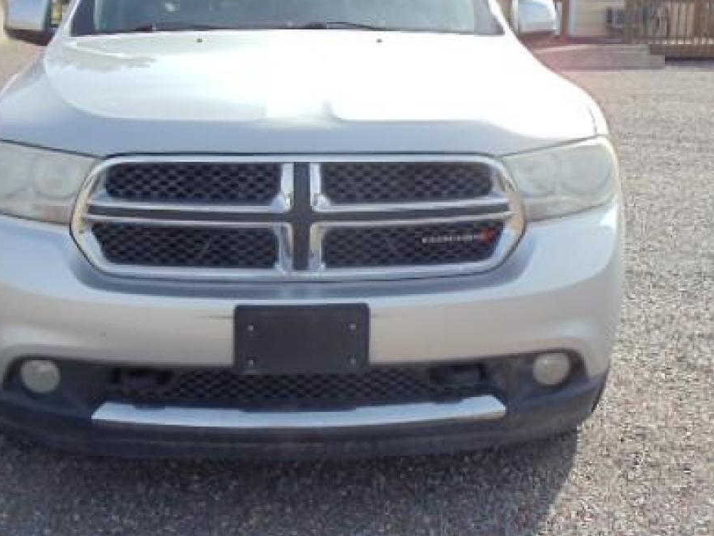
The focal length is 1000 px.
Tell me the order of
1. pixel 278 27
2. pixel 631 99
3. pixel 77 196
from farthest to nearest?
pixel 631 99 > pixel 278 27 > pixel 77 196

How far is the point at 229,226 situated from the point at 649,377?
6.86 feet

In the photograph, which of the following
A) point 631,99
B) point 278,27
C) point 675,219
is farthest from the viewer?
point 631,99

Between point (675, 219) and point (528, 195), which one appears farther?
point (675, 219)

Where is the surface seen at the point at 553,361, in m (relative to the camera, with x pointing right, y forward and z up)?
(0.54, 2.77, -0.26)

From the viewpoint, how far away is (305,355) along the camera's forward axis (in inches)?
98.5

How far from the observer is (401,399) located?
267cm

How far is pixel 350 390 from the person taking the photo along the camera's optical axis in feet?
8.73

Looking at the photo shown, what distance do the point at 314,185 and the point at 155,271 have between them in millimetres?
468

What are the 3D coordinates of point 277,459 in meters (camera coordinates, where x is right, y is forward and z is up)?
(-0.21, 2.63, -0.51)

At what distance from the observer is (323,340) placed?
8.22 feet

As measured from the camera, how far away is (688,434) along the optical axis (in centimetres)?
347

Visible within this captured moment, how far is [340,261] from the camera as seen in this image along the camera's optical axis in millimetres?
2637

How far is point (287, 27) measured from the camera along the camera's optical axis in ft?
12.5

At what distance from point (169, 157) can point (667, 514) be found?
1743 mm

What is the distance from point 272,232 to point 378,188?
1.00ft

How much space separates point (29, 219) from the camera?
8.60ft

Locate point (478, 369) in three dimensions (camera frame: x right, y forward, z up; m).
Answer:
(0.33, 2.71, -0.27)

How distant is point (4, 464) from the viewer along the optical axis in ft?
10.1

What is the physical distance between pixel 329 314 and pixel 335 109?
568 mm

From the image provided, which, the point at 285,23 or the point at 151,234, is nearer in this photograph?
the point at 151,234

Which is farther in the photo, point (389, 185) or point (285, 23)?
point (285, 23)

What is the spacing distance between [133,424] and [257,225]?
1.98 feet
